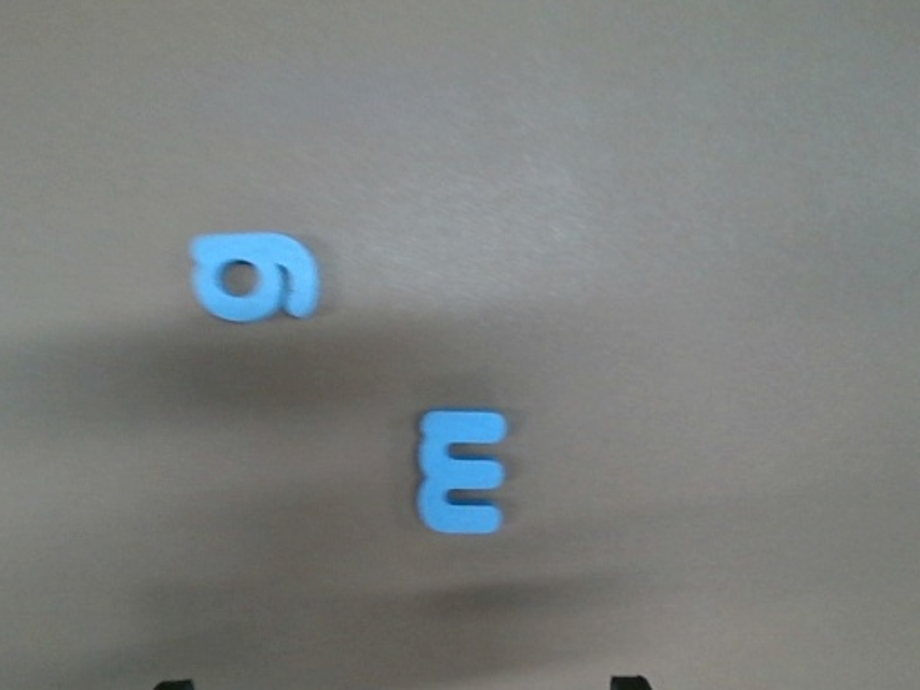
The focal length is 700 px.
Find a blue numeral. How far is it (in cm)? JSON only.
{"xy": [450, 473], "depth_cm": 21.1}
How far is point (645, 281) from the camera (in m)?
0.213
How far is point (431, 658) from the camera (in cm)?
23.0
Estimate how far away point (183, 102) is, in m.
0.195
